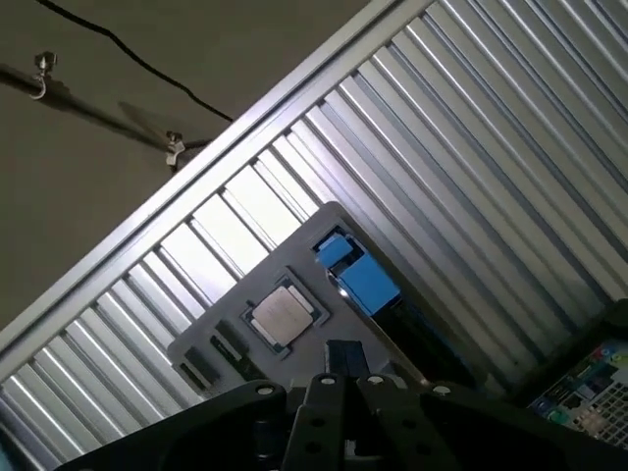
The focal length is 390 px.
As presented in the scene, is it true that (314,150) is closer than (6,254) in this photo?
Yes

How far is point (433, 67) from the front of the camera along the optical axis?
1.132 feet

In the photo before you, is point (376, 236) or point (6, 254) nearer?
point (376, 236)

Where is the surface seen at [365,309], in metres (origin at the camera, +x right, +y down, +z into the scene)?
(0.025, 0.034, 0.193)

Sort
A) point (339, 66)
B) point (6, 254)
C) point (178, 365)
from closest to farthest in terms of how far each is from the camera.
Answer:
point (178, 365)
point (339, 66)
point (6, 254)

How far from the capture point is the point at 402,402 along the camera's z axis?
0.327 ft

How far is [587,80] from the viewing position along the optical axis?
1.133 ft

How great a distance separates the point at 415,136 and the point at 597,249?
19.4 centimetres

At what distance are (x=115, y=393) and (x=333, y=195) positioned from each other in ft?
0.90

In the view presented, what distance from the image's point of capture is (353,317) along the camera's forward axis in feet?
1.12

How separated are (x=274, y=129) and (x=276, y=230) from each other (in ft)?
0.29

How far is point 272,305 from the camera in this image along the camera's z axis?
0.33 metres

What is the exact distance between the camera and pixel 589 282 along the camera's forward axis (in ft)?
1.14

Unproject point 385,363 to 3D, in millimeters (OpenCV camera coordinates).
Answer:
(63, 109, 344)

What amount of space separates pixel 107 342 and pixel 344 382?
31.7 centimetres

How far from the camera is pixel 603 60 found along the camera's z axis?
0.34 meters

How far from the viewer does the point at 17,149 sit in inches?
43.96

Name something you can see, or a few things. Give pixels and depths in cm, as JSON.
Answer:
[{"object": "disk", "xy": [359, 282], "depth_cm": 19.3}]
